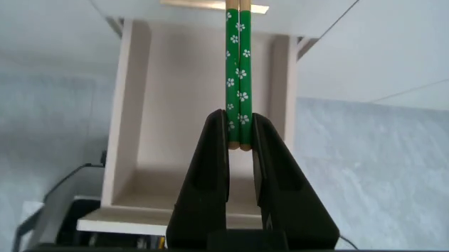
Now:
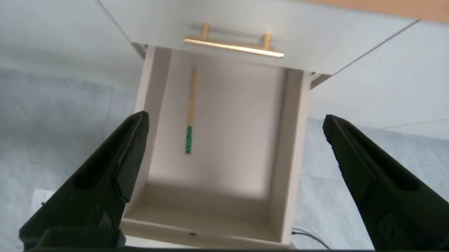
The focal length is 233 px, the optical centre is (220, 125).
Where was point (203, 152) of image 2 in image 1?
[192, 136]
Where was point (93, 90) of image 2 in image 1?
[74, 86]
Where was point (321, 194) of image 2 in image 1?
[315, 174]
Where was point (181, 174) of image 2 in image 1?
[171, 160]
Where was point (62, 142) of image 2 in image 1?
[45, 143]
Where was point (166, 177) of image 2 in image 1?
[156, 164]
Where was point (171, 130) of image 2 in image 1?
[158, 115]
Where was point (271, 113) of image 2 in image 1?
[259, 90]
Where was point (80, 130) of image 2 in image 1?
[64, 129]
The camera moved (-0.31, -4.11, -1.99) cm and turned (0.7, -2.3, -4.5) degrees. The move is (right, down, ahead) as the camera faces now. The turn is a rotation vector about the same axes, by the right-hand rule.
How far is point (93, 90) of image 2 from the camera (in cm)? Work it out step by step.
In image 1: (74, 86)
Lens distortion: small
Corrected for the turn = (74, 86) rotated by (-0.7, 2.3, 4.5) degrees = (90, 79)
Parallax in y = 79 - 90 = -11 px
Pixels from centre = 79 - 125 = -46 px
Depth = (focal length × move down - pixels from centre × move ahead) / parallax = (233 × (-4.11) - (-46) × (-1.99)) / (-11) = (-957.63 - 91.54) / (-11) = -1049.17 / (-11) = 95.4 cm
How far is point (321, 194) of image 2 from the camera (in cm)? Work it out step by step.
In image 1: (315, 174)
Lens distortion: small
Corrected for the turn = (315, 174) rotated by (-0.7, 2.3, 4.5) degrees = (322, 186)
Parallax in y = 186 - 194 = -8 px, too small to triangulate
Depth by eye ≈ 98.0 cm
